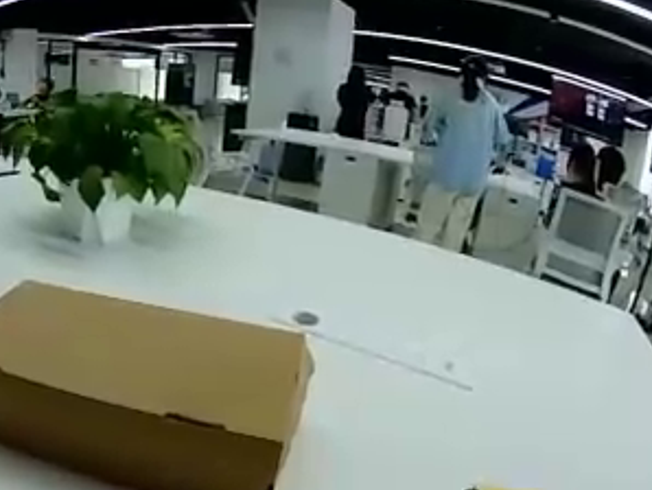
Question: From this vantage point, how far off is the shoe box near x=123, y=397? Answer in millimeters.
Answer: It's about 281 millimeters away.

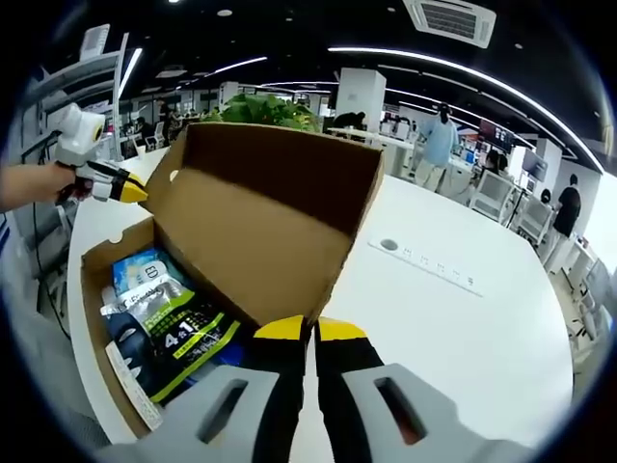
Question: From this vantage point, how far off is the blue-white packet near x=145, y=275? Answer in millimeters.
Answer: It's about 215 millimeters away.

